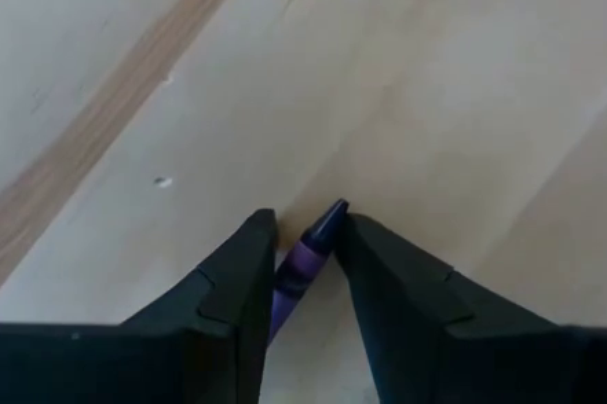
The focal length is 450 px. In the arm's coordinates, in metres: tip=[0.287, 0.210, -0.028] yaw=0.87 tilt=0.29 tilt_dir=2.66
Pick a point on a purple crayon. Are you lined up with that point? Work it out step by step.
Purple crayon: at (300, 270)
Going straight down, the gripper lands at: (316, 238)
Error right in the image: about -0.004 m
Error up in the image: about -0.002 m
Image right, in the arm's axes = (cos(yaw), sin(yaw)) = (cos(0.87), sin(0.87)) = (0.645, 0.764)
Image up, in the arm's axes = (-sin(yaw), cos(yaw)) = (-0.764, 0.645)
Move = error right * image right + error up * image up = -0.004 * (0.645, 0.764) + (-0.002) * (-0.764, 0.645) = (-0.001, -0.004) m
New position = tip + move = (0.287, 0.210) + (-0.001, -0.004) = (0.286, 0.206) m
Length of the move = sqrt((-0.001)^2 + (-0.004)^2) = 0.004 m
Lined up (within 0.02 m)? 0.004 < 0.02, so yes
